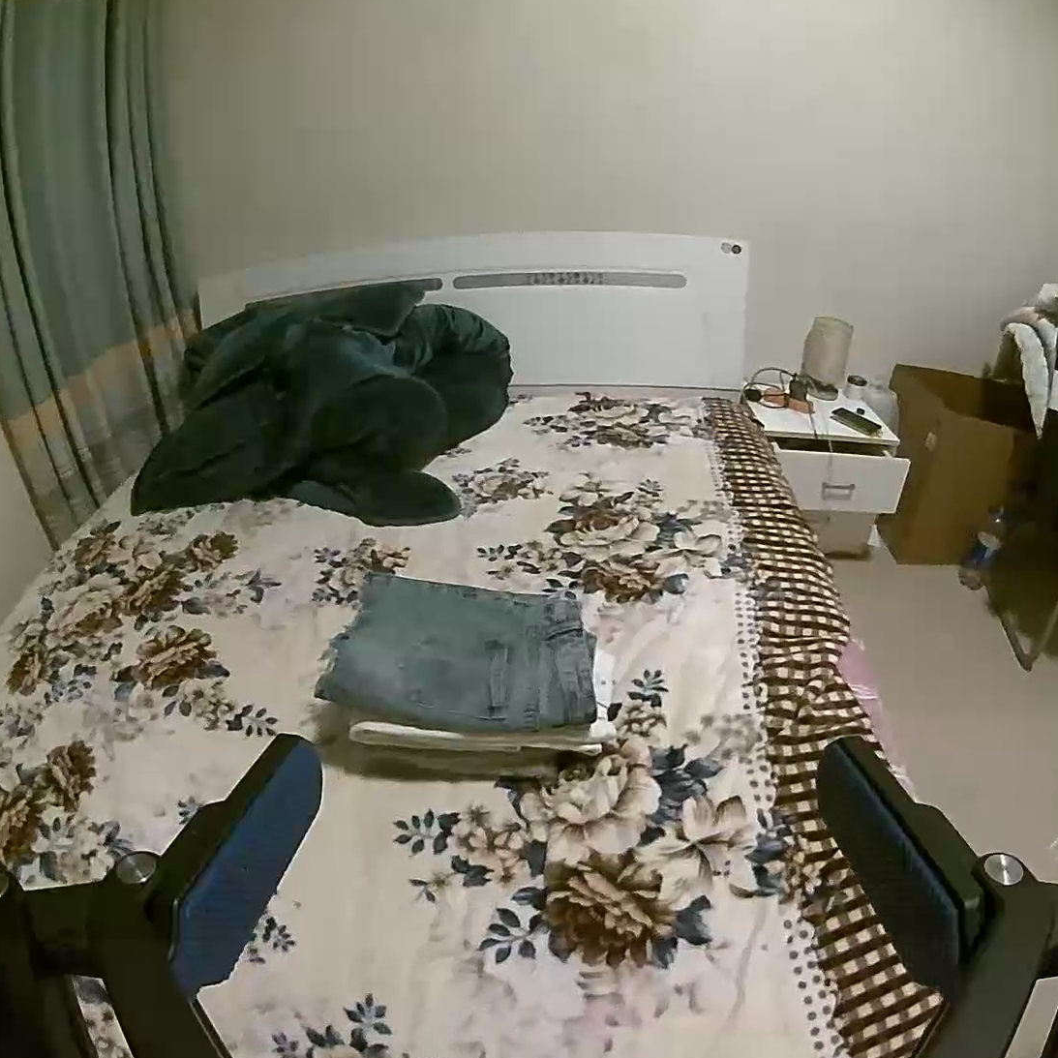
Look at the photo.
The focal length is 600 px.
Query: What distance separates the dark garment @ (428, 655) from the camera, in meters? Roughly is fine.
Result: 0.70m from the camera.
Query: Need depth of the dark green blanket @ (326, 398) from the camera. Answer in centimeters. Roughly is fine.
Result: About 112cm.
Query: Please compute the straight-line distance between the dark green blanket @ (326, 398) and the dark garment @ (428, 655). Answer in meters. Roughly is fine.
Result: My estimate is 0.71m.
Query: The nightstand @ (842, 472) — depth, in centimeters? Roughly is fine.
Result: 157cm.
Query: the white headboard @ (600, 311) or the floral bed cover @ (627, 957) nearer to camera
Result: The nearer one is the floral bed cover.
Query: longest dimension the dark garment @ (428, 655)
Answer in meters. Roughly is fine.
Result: 0.31m or so.
